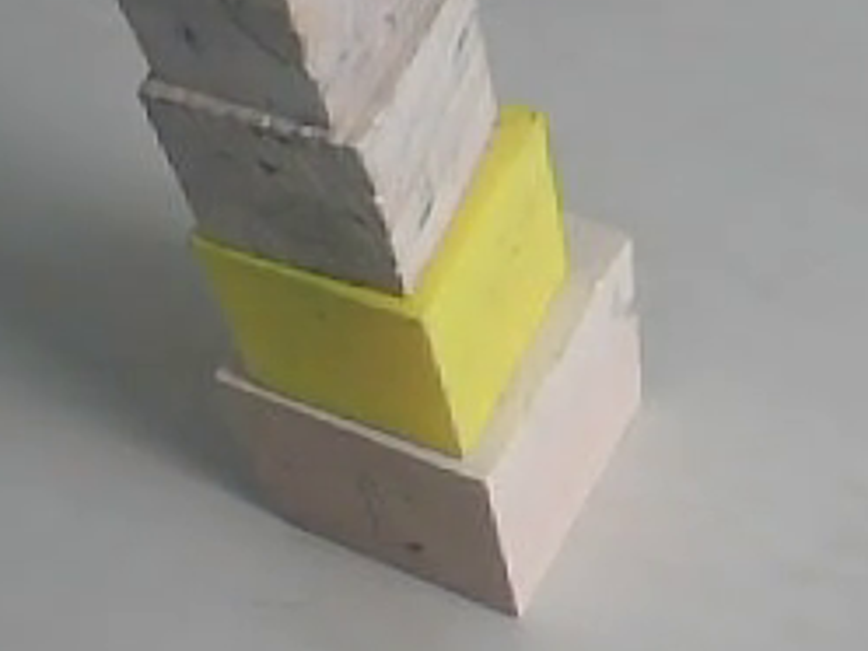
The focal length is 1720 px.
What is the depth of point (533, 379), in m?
0.42
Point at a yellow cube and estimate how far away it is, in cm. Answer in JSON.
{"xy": [421, 362], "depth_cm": 37.9}
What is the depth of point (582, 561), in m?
0.48
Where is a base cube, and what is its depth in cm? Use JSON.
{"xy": [474, 526], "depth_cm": 43.6}
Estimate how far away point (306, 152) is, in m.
0.33
